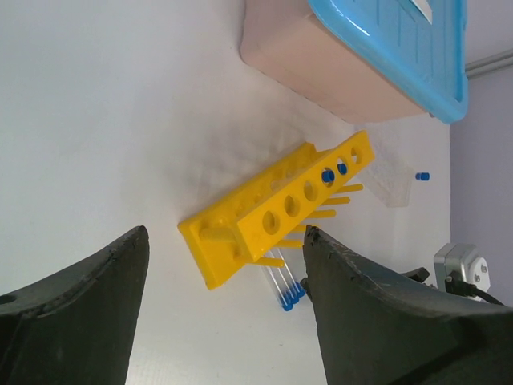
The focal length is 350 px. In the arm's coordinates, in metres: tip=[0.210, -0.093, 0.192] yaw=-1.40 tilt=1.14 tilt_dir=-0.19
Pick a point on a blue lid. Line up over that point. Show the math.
Blue lid: at (413, 48)
Where the gripper would land: (95, 238)
Error right in the image ~ 0.290 m
Error up in the image ~ 0.210 m
Image right, in the arm's axes = (cos(yaw), sin(yaw)) = (cos(-1.40), sin(-1.40)) = (0.170, -0.985)
Image up, in the arm's axes = (-sin(yaw), cos(yaw)) = (0.985, 0.170)
Move = error right * image right + error up * image up = 0.290 * (0.170, -0.985) + 0.210 * (0.985, 0.170) = (0.256, -0.250) m
New position = tip + move = (0.210, -0.093) + (0.256, -0.250) = (0.466, -0.343) m
Distance to move = sqrt(0.256**2 + (-0.250)**2) = 0.358 m
Lined up to begin with (within 0.02 m)? 0.358 >= 0.02, so no
